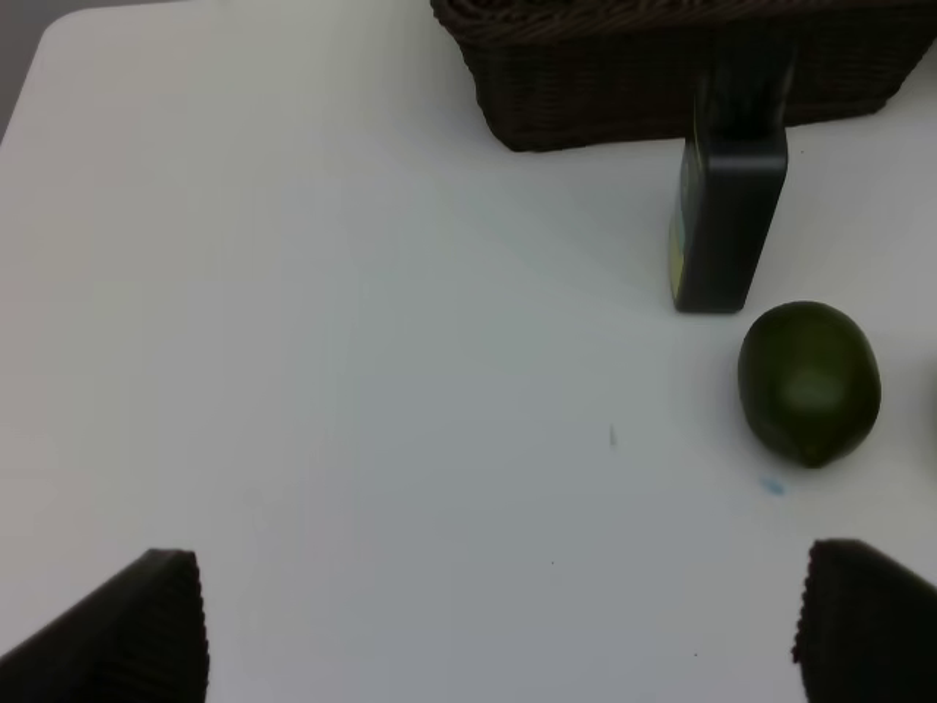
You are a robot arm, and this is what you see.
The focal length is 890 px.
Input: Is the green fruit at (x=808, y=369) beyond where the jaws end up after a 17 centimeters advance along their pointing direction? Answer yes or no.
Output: yes
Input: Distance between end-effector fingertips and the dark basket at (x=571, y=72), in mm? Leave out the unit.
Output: 383
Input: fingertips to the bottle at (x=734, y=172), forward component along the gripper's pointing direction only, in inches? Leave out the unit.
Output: 10.5
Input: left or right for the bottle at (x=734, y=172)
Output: right
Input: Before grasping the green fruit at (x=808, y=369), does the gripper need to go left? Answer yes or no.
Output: no
